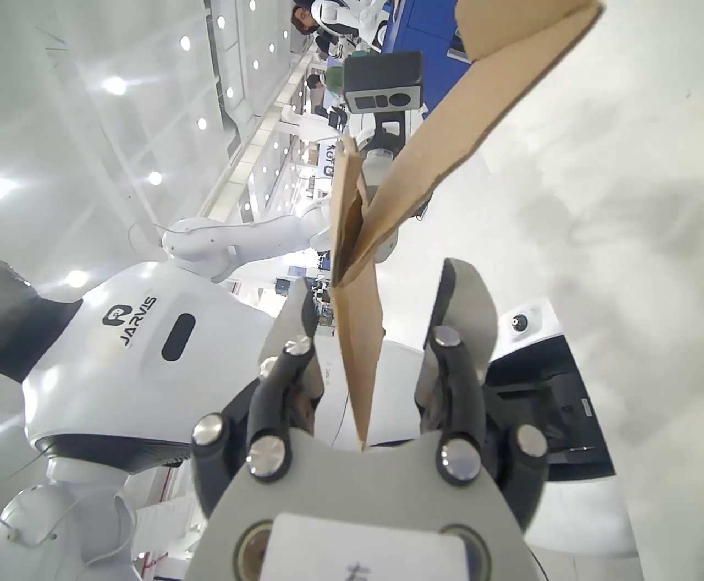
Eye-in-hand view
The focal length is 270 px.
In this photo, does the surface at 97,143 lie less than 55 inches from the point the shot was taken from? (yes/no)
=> No.
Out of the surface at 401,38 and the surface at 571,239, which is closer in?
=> surface at 571,239
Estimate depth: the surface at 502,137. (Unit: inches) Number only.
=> 16.5
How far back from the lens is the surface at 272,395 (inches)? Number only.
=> 2.9
